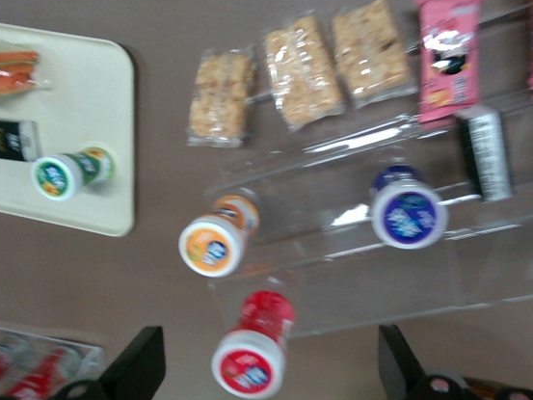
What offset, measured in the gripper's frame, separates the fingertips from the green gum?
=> left by 264 mm, up by 49 mm, forward by 289 mm
